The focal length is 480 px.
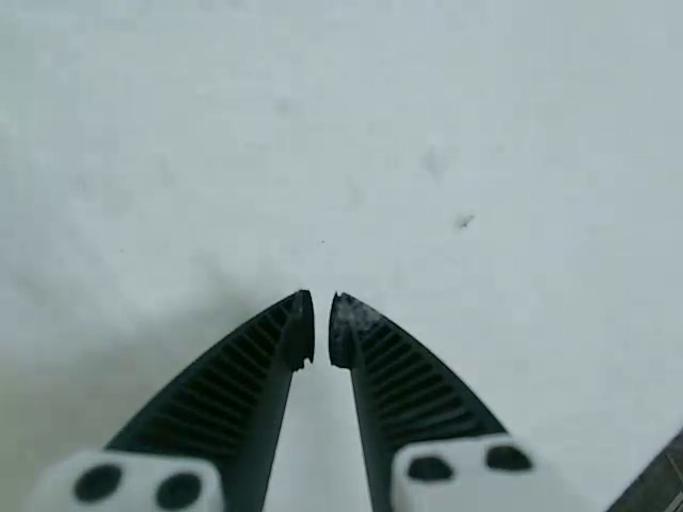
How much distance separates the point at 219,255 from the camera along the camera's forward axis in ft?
0.485

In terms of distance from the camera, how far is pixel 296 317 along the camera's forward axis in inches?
4.78

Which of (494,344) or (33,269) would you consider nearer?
(33,269)

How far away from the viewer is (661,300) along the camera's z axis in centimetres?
20.9

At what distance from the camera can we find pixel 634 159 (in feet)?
0.679

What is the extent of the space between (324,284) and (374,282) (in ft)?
0.058

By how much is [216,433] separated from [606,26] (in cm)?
22.1

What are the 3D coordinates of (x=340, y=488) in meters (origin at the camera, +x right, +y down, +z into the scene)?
(-0.004, 0.077, 0.160)

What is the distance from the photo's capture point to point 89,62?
13.8cm

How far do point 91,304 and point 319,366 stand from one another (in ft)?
0.231

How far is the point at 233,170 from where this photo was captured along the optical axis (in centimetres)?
14.9

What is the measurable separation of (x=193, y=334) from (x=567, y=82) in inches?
6.83

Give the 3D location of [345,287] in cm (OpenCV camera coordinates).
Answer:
(-0.2, 1.0, 16.1)

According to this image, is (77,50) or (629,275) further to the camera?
(629,275)

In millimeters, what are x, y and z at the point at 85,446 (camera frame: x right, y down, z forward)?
(-72, 52, 131)

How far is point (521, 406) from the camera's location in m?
0.185

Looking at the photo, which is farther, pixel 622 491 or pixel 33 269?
pixel 622 491

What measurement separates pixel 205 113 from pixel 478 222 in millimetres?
102

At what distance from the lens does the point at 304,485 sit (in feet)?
0.512

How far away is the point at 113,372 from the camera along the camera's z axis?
0.135m

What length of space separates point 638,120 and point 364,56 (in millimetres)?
127
